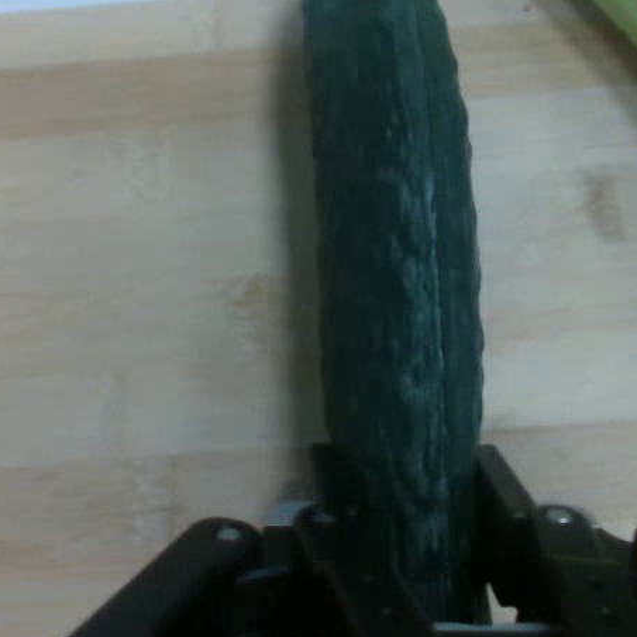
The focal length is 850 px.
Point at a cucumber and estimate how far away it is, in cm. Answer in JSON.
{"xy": [398, 281], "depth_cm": 16.9}
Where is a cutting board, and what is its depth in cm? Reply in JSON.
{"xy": [42, 309], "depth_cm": 23.1}
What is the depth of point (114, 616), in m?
0.110
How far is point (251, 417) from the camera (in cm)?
22.1
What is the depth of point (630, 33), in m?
0.239
